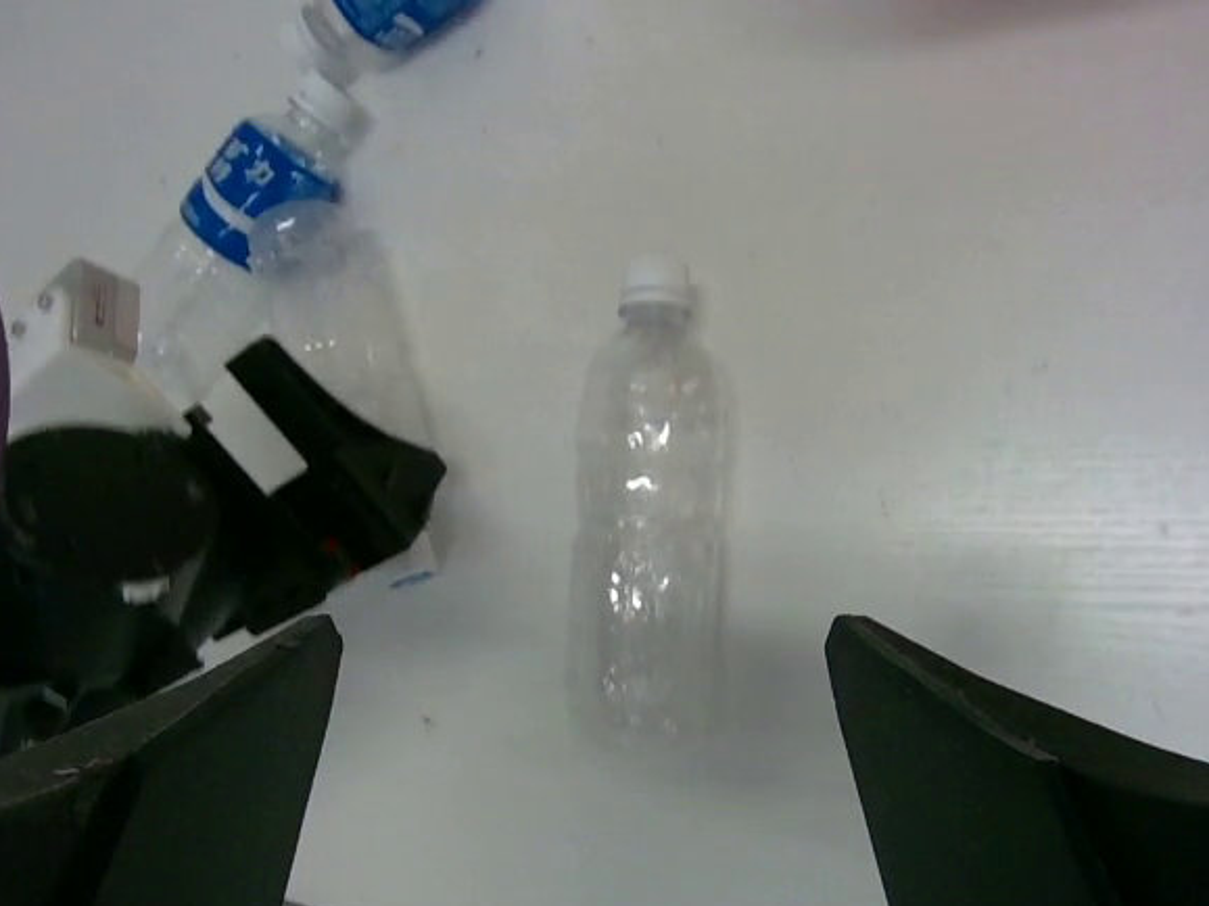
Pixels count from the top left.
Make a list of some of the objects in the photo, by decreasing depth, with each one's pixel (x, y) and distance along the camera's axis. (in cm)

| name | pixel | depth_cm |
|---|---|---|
| clear plastic bottle | [201, 301] | 54.5 |
| clear plastic bottle | [646, 587] | 39.1 |

